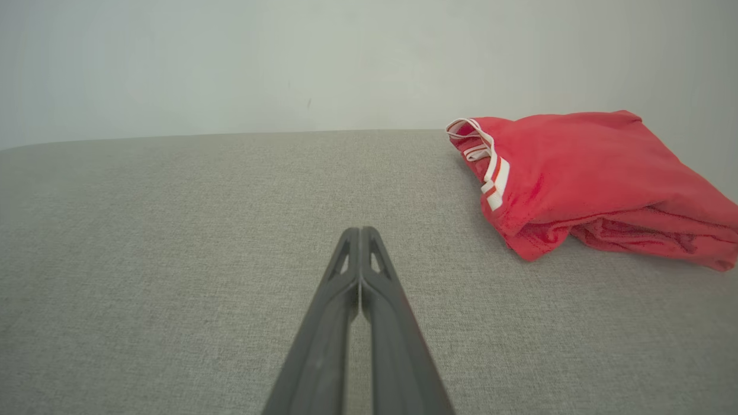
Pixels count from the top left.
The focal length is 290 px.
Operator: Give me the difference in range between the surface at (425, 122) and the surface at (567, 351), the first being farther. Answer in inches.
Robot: 16.6 inches
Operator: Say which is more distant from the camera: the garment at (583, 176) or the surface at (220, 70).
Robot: The surface at (220, 70)
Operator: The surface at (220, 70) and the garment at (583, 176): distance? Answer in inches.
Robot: 23.0 inches
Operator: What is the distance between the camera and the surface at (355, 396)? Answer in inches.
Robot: 5.6 inches
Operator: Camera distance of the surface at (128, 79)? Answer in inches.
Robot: 21.6 inches
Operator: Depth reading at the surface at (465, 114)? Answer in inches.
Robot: 22.4 inches
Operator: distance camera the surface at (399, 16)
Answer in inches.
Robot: 19.1 inches
